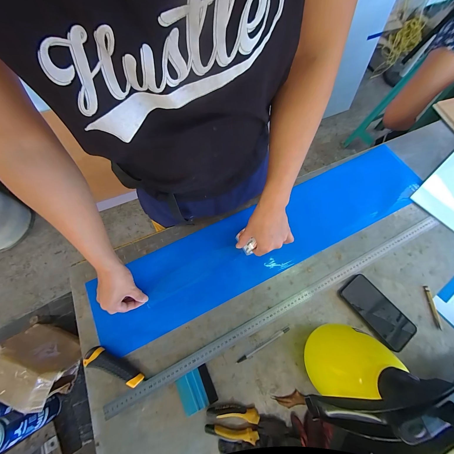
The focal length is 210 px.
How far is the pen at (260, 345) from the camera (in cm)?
47.0
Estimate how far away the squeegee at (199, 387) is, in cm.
44.1
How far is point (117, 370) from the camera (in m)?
0.44
